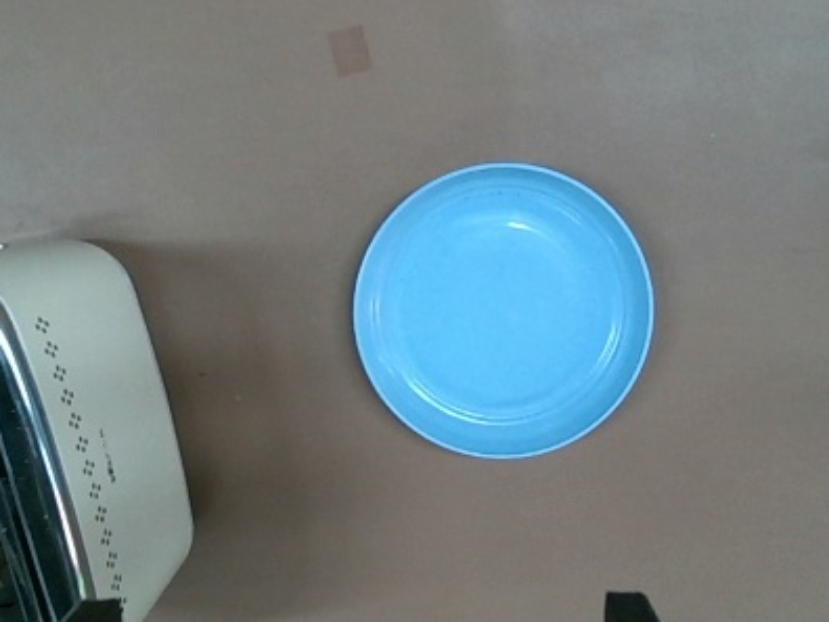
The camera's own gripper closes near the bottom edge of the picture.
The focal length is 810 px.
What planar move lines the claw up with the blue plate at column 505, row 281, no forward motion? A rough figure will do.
right by 0.07 meters, then up by 0.04 meters

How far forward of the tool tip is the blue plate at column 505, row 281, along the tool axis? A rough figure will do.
around 0.39 meters

